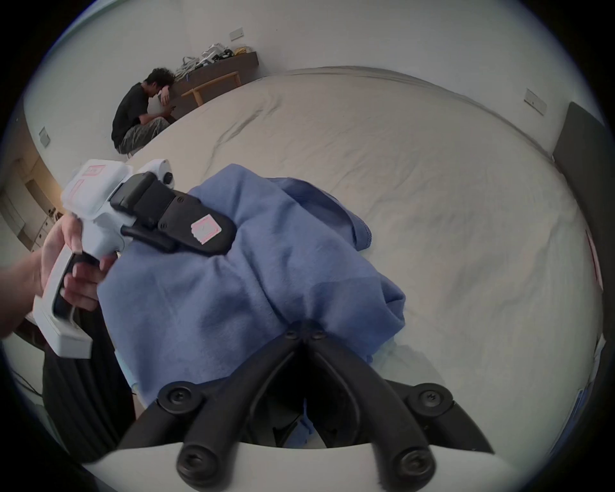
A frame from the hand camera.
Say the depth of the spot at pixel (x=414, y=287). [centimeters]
I'd say 12.3 cm.
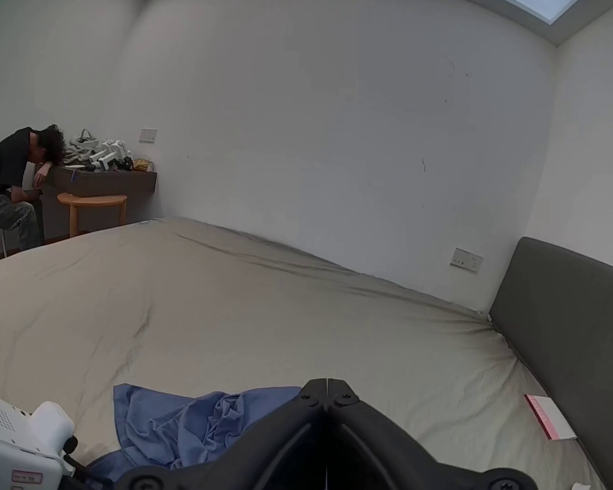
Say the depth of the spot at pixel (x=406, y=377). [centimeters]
I'd say 59.2 cm.
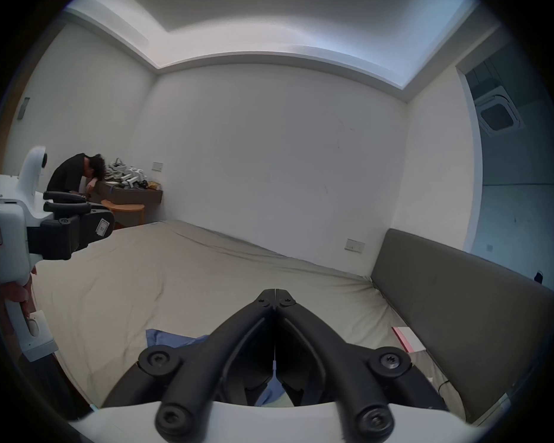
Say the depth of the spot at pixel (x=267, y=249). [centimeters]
I'd say 147.5 cm.
